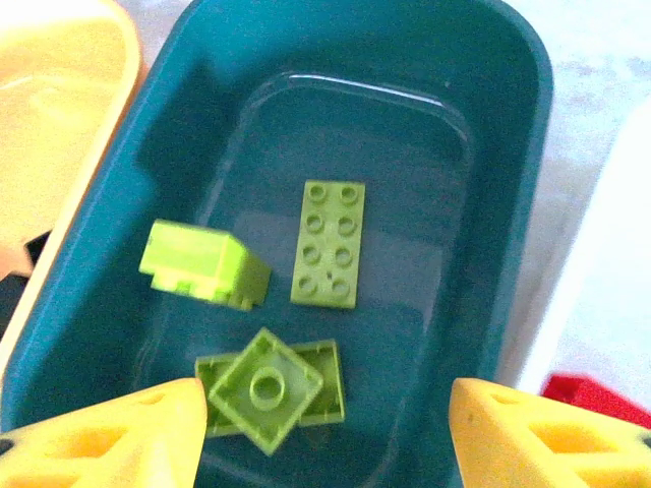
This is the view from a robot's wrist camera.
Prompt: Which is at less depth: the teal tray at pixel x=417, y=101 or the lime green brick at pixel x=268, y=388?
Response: The lime green brick

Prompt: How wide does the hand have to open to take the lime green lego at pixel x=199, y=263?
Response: Approximately 2.7 centimetres

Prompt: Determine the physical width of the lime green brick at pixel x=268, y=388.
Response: Approximately 3.3 centimetres

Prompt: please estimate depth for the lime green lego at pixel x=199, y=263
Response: Approximately 14.8 centimetres

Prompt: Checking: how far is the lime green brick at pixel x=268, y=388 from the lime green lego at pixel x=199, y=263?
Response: Approximately 5.4 centimetres

